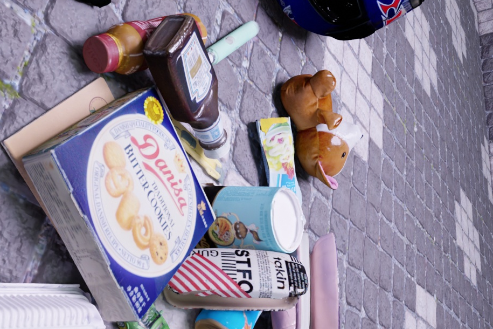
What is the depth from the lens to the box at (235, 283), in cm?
57.1
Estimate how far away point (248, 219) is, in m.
0.571
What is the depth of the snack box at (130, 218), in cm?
51.3
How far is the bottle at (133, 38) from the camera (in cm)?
58.2
